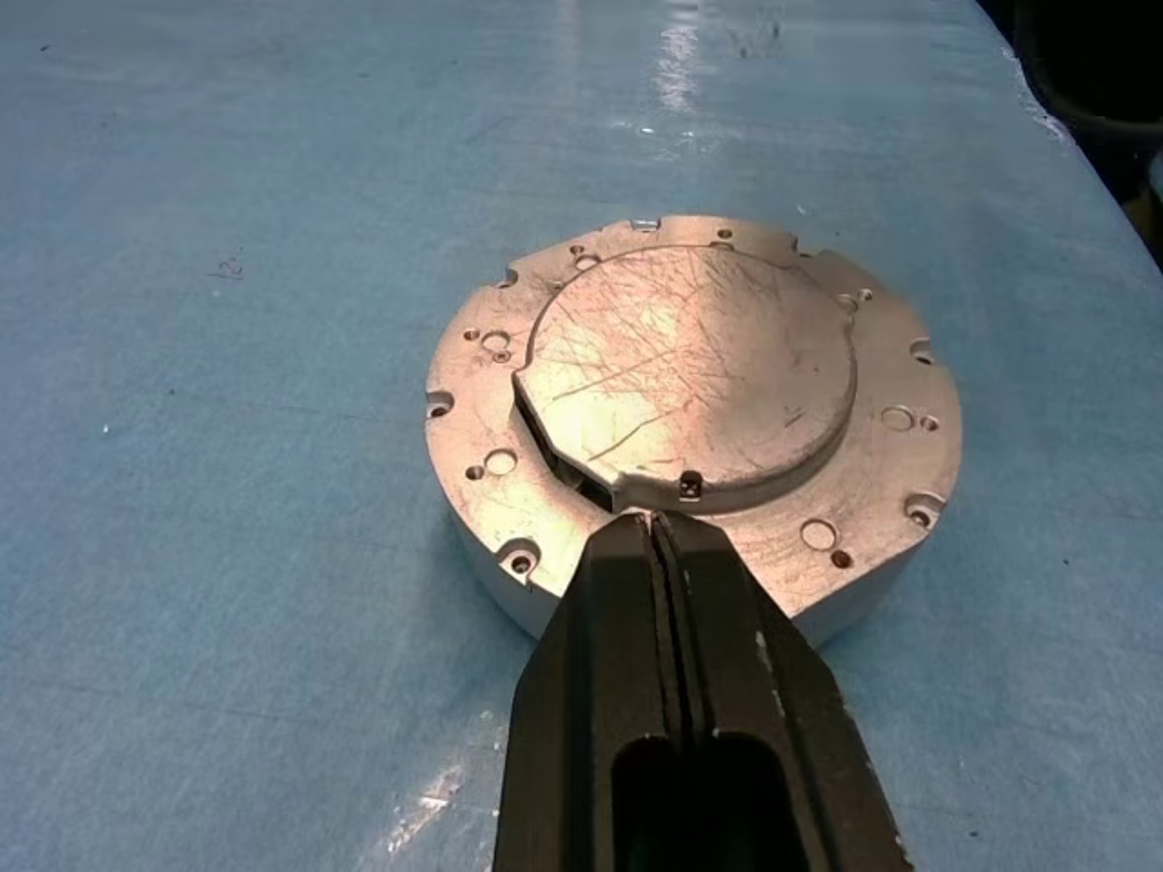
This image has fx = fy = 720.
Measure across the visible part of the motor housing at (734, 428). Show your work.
Physical size: about 9.5 cm
Edges: (426, 420), (961, 434)
Apparent size = sqrt((961 - 426)^2 + (434 - 420)^2) = 535 px
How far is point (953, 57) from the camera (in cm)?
32.5
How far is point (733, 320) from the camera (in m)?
0.131
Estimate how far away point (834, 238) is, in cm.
22.6
